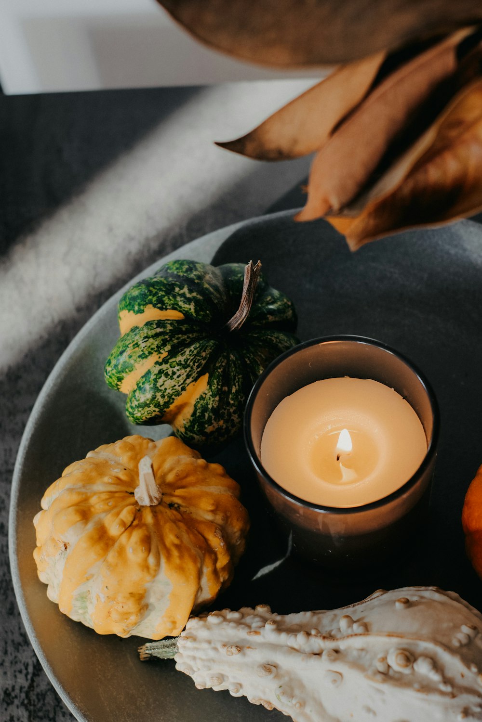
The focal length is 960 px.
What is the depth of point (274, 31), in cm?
20.3
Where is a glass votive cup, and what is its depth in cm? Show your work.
Pixel: (348, 522)
Opposite edges: (328, 338), (359, 565)
Span in the image = √((359 − 328)² + (565 − 338)²) = 229 px
Physical span ≈ 9.2 cm
Depth = focal length × physical span / span in the image = 960 × 9.2 / 229 = 38.6 cm
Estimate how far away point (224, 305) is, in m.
0.449
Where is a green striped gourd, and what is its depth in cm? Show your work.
Pixel: (197, 346)
Opposite edges: (134, 422), (259, 264)
Span in the image = √((259 − 134)² + (422 − 264)²) = 201 px
Physical span ≈ 9.2 cm
Depth = focal length × physical span / span in the image = 960 × 9.2 / 201 = 43.9 cm
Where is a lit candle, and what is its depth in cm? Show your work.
Pixel: (343, 443)
Opposite edges: (261, 448), (424, 437)
Span in the image = √((424 − 261)² + (448 − 437)²) = 163 px
Physical span ≈ 6.9 cm
Depth = focal length × physical span / span in the image = 960 × 6.9 / 163 = 40.6 cm
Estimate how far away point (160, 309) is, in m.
0.434
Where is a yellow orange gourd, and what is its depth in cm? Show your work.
Pixel: (140, 536)
Opposite edges: (46, 583), (238, 487)
Span in the image = √((238 − 46)² + (583 − 487)²) = 215 px
Physical span ≈ 8.7 cm
Depth = focal length × physical span / span in the image = 960 × 8.7 / 215 = 38.8 cm
